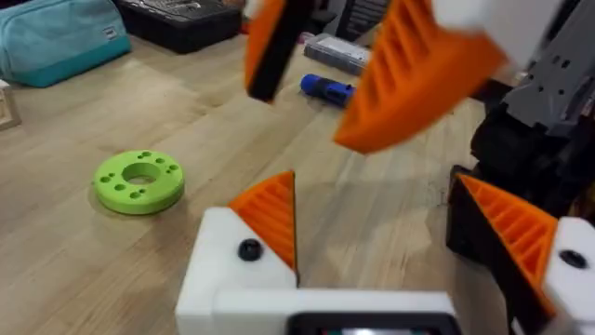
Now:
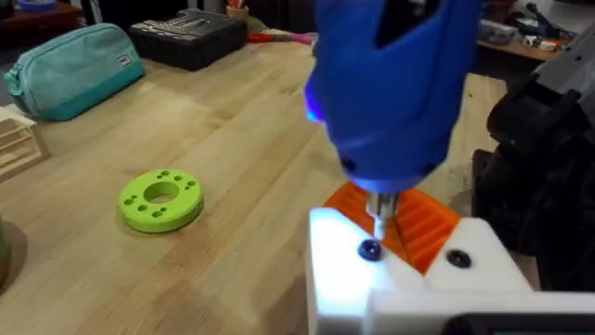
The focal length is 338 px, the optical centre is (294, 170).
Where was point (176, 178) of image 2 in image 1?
[157, 160]
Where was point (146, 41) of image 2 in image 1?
[135, 16]
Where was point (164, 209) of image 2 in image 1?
[142, 191]
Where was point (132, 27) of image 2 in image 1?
[122, 0]
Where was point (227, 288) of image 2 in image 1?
hidden
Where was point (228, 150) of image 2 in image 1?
[213, 138]
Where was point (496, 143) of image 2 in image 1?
[476, 161]
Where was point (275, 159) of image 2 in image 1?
[260, 152]
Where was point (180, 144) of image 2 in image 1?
[164, 126]
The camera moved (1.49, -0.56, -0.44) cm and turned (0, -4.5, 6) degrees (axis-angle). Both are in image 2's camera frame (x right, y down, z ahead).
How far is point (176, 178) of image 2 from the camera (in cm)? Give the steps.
Same point in image 1: (157, 160)
Lens distortion: small
Corrected for the turn = (157, 160) rotated by (0, 4.5, -6) degrees = (187, 173)
Disparity in x = 187 - 176 = 11 px
Pixels from centre = 187 - 294 = -107 px
Depth = (focal length * move right - pixels from centre * move ahead) / disparity = (338 * 1.49 - (-107) * (-0.44)) / 11 = (503.62 - 47.08) / 11 = 456.54 / 11 = 41.5 cm
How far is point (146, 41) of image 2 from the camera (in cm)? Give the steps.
Same point in image 1: (135, 16)
Lens distortion: small
Corrected for the turn = (135, 16) rotated by (0, 4.5, -6) degrees = (152, 37)
Disparity in x = 152 - 146 = 6 px, too small to triangulate
Estimated depth: about 70.3 cm
